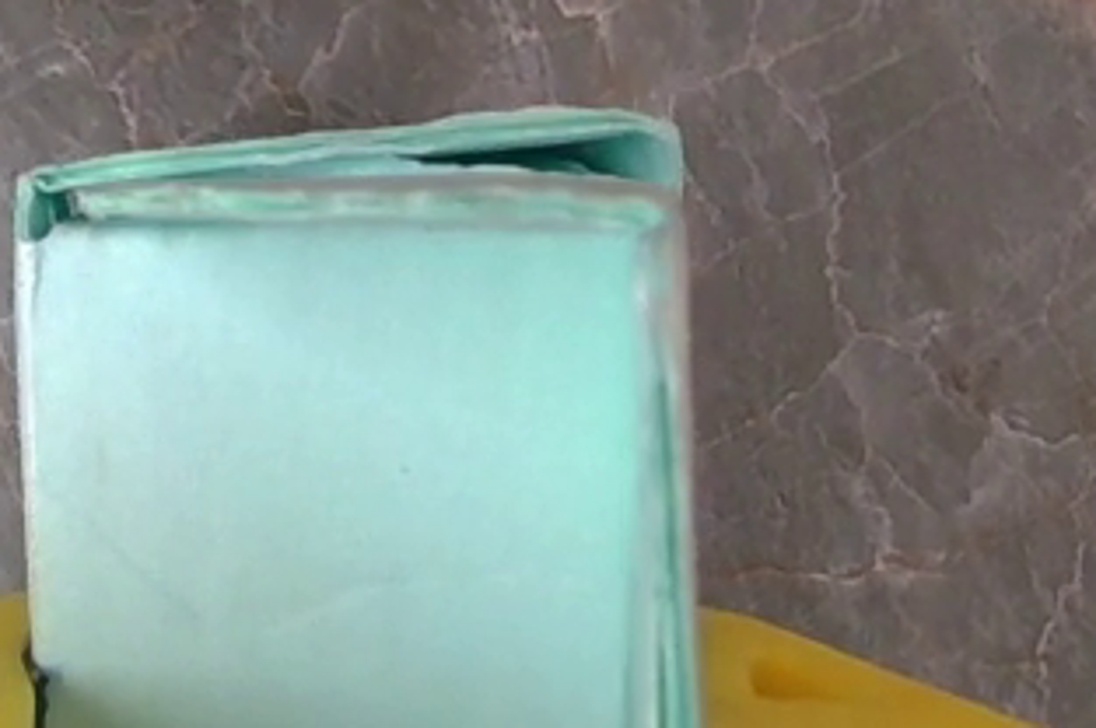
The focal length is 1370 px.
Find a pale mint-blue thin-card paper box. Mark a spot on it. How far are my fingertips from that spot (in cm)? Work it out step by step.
Where the fingertips would meet: pixel (390, 685), depth ~ 9.3 cm
Pale mint-blue thin-card paper box: pixel (351, 383), depth ~ 7.5 cm
Forward = object depth - fingertip depth = 7.5 - 9.3 = -1.8 cm
Right of the fingertips ~ -0.2 cm
Down from the fingertips ~ -2.4 cm
Distance = sqrt(forward**2 + right**2 + down**2) = sqrt((-1.8)**2 + (-0.2)**2 + (-2.4)**2) = 3.0 cm
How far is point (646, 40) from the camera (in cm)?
18.8
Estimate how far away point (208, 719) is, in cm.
7.6
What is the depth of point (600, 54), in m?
0.188
